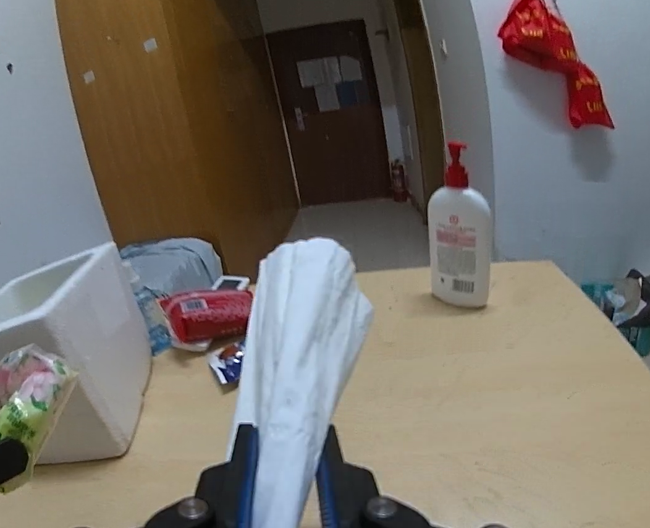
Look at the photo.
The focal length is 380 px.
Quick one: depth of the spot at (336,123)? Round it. 3.9 m
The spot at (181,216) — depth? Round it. 1.7 m
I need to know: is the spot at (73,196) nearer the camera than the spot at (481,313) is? No
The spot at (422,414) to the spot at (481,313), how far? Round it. 0.2 m
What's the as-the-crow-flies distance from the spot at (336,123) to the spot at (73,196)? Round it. 3.0 m
